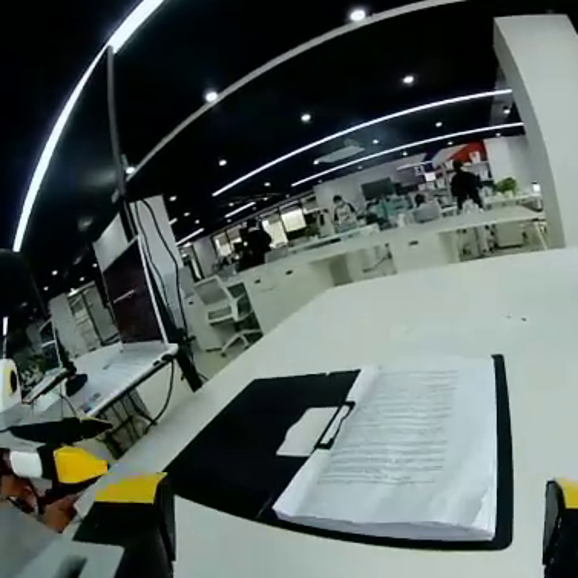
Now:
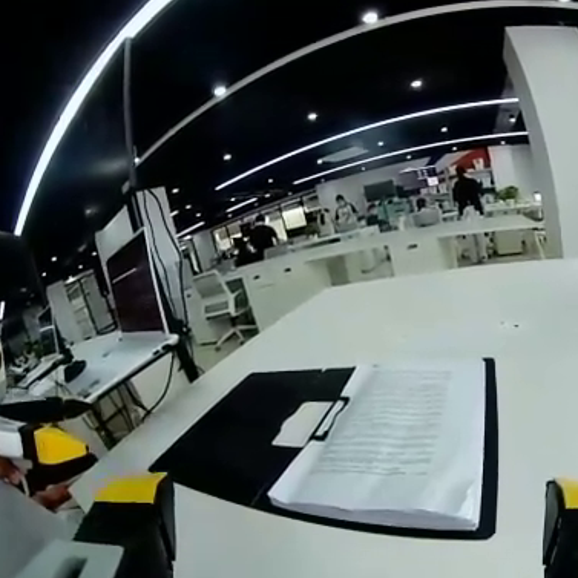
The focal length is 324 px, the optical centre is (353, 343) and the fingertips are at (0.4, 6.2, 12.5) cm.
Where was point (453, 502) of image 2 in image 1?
[467, 512]
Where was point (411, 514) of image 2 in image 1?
[422, 525]
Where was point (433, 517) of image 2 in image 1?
[445, 528]
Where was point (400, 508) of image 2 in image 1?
[411, 519]
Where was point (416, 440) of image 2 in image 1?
[425, 446]
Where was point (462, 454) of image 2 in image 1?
[473, 460]
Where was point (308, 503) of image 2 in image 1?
[315, 516]
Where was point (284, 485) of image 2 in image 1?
[290, 497]
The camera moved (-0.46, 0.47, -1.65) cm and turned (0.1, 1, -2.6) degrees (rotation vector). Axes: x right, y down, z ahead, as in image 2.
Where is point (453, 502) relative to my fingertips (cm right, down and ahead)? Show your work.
Match in image 1: (467, 512)
Lens distortion: too large to triangulate
Depth by eye ≈ 24.8 cm
Right of the camera ≈ 8.7 cm
Down from the camera ≈ 13.8 cm
Offset = (right, down, depth) - fingertips = (8.7, 13.8, 24.8) - (0.4, 6.2, 12.5) = (8.3, 7.6, 12.3) cm
Would closing now pinch that exact spot? no
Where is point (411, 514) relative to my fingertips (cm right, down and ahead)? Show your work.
Match in image 1: (422, 525)
Lens distortion: too large to triangulate
Depth by eye ≈ 25.2 cm
Right of the camera ≈ 5.1 cm
Down from the camera ≈ 14.9 cm
Offset = (right, down, depth) - fingertips = (5.1, 14.9, 25.2) - (0.4, 6.2, 12.5) = (4.7, 8.7, 12.7) cm
Would closing now pinch that exact spot? no
